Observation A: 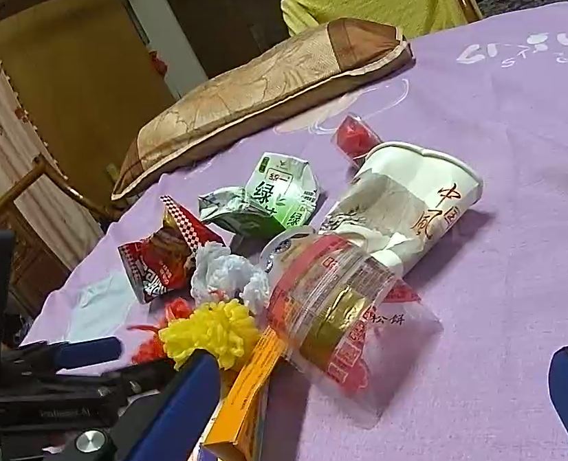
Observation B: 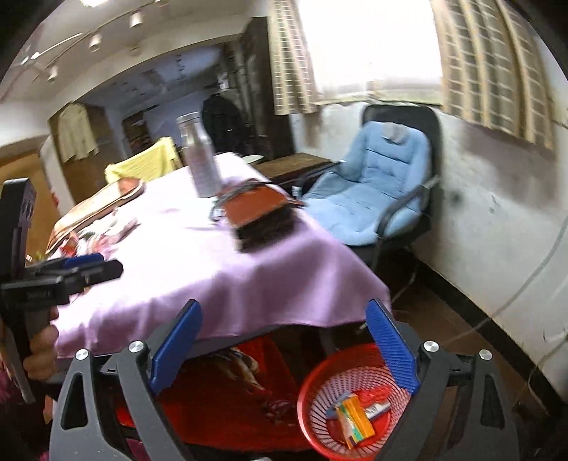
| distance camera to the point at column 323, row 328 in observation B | 408 mm |
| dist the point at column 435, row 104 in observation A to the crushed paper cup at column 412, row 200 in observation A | 230 mm |
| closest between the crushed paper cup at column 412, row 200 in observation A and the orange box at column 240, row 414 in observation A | The orange box |
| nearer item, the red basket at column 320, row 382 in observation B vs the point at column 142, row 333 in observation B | The point at column 142, row 333 in observation B |
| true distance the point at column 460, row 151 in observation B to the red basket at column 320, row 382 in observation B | 887 mm |
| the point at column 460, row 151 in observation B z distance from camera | 578 mm |
